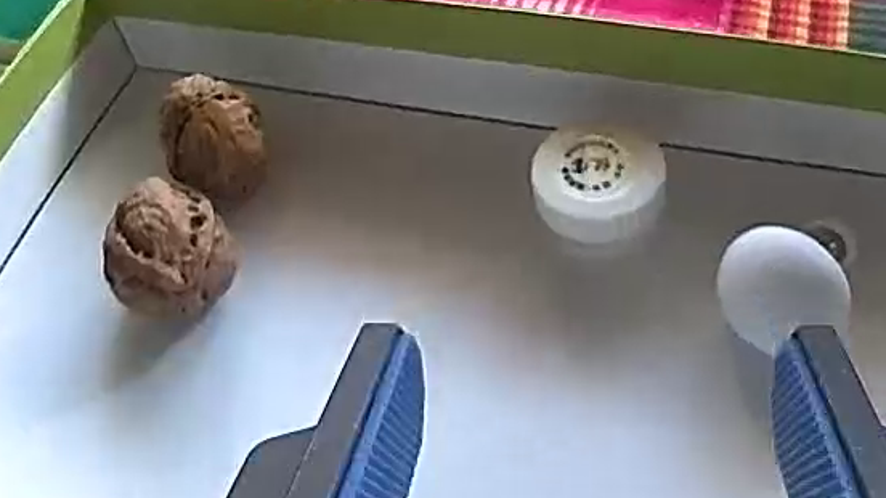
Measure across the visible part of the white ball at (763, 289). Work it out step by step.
Real size ≈ 2.2 cm
Endpoints: (721, 304), (838, 264)
Size in the image = sqrt((838 - 721)^2 + (304 - 264)^2) = 124 px
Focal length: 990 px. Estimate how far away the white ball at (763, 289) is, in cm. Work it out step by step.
Depth = focal length * real size / size in the image = 990 * 2.2 / 124 = 17.6 cm
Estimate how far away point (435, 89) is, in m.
0.23
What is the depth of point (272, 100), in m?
0.24
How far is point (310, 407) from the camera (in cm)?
18.3
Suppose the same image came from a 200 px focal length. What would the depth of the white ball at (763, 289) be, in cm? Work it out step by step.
Depth = focal length * real size / size in the image = 200 * 2.2 / 124 = 3.5 cm
